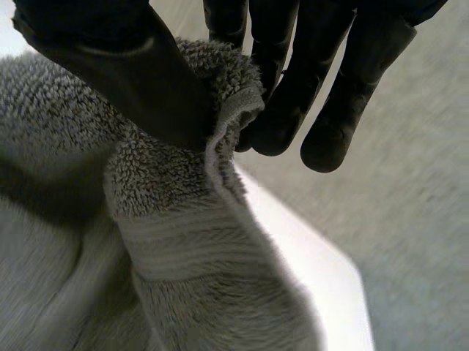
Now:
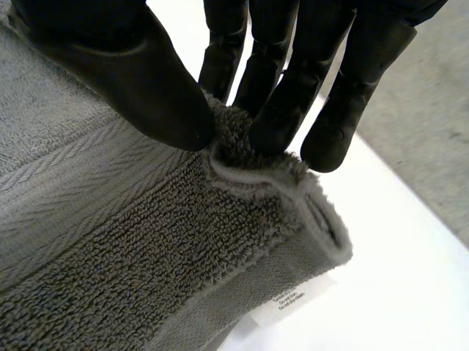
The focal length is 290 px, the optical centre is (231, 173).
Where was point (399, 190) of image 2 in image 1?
[278, 209]
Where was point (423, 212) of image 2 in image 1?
[297, 223]
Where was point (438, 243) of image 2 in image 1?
[309, 244]
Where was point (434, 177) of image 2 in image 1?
[301, 195]
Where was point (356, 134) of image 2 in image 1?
[241, 171]
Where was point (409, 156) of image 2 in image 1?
[281, 182]
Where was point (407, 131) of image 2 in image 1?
[276, 165]
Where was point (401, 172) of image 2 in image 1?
[279, 195]
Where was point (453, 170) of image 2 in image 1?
[311, 189]
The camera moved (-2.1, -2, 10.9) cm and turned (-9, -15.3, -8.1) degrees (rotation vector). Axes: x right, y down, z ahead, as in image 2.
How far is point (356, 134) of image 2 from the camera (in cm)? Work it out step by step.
In image 1: (241, 171)
Lens distortion: small
With the camera's turn undone = (241, 171) rotated by (9, 15.3, 8.1) degrees = (325, 131)
Disparity in x = 325 - 356 = -31 px
Pixels from centre = 325 - 231 = 94 px
Depth = (focal length × move right - pixels from centre × move ahead) / disparity = (290 × (-2.1) - 94 × 10.9) / (-31) = (-609 - 1024.6) / (-31) = -1633.6 / (-31) = 52.7 cm
